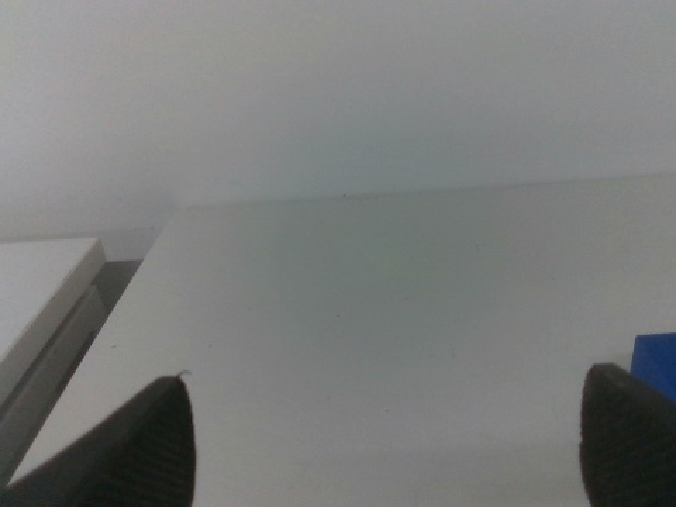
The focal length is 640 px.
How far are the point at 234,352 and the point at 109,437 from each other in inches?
13.40

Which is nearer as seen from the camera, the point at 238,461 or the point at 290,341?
the point at 238,461

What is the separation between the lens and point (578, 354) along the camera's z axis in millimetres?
387

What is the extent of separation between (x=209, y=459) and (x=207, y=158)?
344 millimetres

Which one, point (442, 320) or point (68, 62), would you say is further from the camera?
point (68, 62)

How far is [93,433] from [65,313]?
1.571 feet

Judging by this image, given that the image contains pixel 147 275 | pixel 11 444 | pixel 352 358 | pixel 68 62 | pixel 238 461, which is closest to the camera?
pixel 238 461

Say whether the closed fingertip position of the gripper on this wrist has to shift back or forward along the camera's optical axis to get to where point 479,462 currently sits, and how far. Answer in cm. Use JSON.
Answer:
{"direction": "forward", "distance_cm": 20.6}

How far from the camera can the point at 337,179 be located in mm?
623

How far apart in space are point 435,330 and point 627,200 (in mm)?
256

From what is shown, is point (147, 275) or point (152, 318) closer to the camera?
point (152, 318)

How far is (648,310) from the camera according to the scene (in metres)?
0.418

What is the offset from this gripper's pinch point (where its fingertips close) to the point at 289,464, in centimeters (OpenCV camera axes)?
(-3.6, 8.2, 22.1)

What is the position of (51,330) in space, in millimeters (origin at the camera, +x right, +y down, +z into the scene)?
(-223, 60, 514)

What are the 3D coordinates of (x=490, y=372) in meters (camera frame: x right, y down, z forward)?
(0.093, 0.072, 0.382)

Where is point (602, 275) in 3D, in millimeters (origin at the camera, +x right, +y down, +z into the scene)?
(194, 16, 459)

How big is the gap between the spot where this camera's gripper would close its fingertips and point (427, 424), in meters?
0.245

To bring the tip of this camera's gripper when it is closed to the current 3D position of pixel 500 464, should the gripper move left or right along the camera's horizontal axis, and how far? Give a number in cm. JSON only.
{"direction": "right", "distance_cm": 7.3}

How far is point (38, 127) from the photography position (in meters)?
0.616

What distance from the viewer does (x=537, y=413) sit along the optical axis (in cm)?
35.0

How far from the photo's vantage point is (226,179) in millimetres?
631

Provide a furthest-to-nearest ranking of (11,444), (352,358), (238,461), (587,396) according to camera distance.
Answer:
(11,444) → (352,358) → (238,461) → (587,396)

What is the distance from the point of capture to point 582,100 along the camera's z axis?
57.2cm

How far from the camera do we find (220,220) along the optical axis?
24.13 inches

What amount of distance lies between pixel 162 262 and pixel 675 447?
50.6 centimetres

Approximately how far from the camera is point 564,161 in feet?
1.969

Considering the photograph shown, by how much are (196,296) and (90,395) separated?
11.4 centimetres
